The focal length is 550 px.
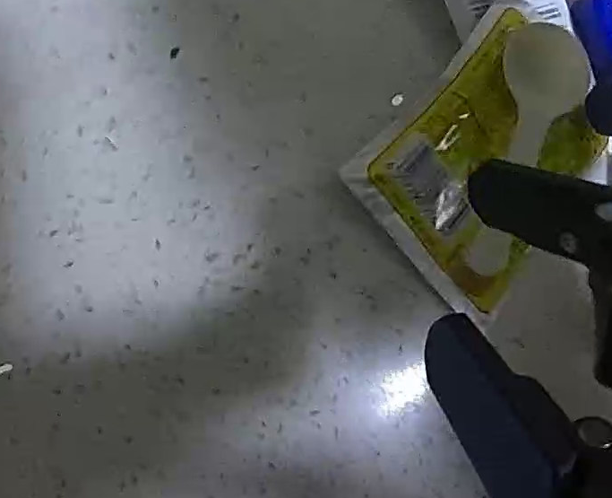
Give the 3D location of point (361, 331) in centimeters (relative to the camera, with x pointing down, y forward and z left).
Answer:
(2.5, 16.7, -1.7)

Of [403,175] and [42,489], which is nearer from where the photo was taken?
[42,489]

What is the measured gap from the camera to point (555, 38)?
18.4cm

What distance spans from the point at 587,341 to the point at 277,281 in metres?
0.13

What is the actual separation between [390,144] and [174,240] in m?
0.07

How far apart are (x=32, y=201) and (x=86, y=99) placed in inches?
1.37

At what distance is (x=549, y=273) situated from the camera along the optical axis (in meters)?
0.19

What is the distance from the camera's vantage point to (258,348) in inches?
6.22

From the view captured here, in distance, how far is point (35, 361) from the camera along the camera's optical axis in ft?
0.46

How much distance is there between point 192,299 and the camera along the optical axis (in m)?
0.15

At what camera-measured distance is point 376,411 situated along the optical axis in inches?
6.57

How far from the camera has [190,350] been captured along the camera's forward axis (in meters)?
0.15

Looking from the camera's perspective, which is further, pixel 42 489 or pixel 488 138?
pixel 488 138

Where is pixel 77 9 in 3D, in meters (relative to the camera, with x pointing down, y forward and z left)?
(-0.074, 0.148, 0.070)

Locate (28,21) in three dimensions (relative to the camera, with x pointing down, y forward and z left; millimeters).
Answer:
(-69, 143, 85)

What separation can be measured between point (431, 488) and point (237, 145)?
130mm

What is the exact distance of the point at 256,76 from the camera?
0.16 meters

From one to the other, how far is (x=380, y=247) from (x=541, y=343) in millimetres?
75

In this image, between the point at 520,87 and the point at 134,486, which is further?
the point at 520,87

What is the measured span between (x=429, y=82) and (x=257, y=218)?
77mm

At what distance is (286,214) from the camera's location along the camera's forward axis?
6.41 inches
